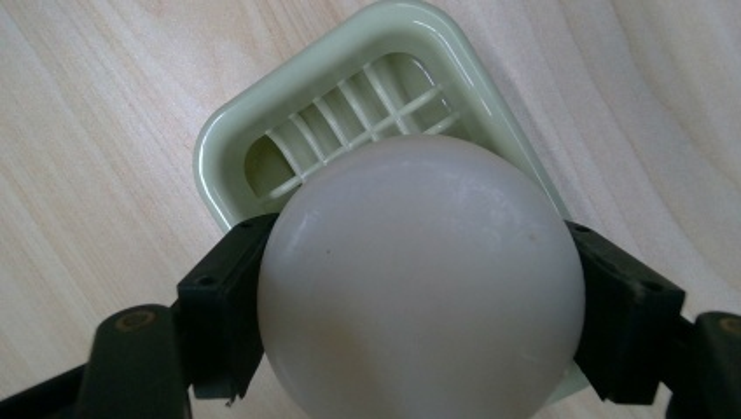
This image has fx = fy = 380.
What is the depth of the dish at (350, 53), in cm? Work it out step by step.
True span ≈ 8.0 cm
Opposite edges: (208, 119), (507, 108)
Span in pixels = √((507 − 208)² + (119 − 108)²) = 299 px
Distance from the camera = focal length × true span ÷ span in pixels = 380 × 8.0 ÷ 299 = 10.2 cm
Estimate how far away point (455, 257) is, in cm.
7.0
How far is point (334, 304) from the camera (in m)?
0.072
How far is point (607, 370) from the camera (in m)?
0.071
